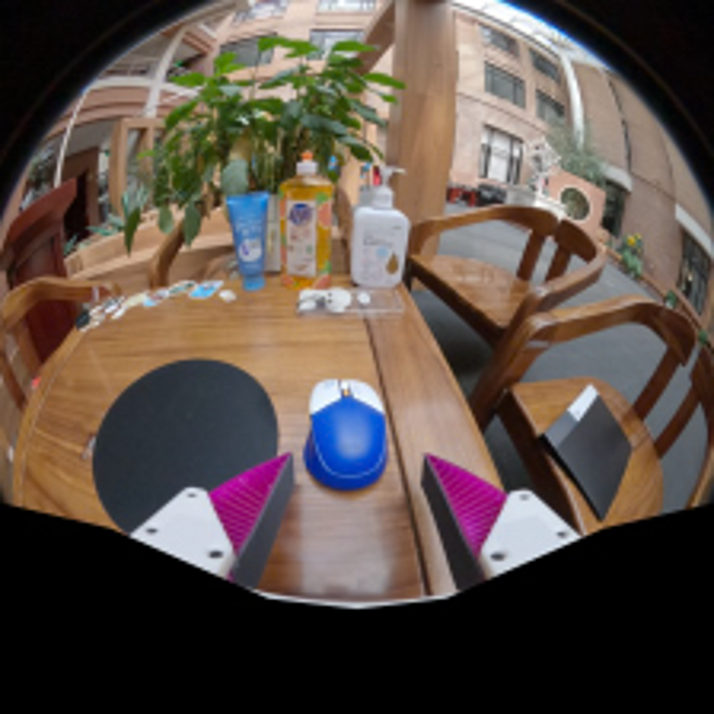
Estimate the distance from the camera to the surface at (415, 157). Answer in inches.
45.7 in

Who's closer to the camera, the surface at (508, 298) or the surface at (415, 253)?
the surface at (508, 298)

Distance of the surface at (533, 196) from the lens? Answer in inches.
148.2 in

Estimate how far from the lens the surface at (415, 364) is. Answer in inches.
12.1 in

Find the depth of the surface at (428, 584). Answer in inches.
5.3 in

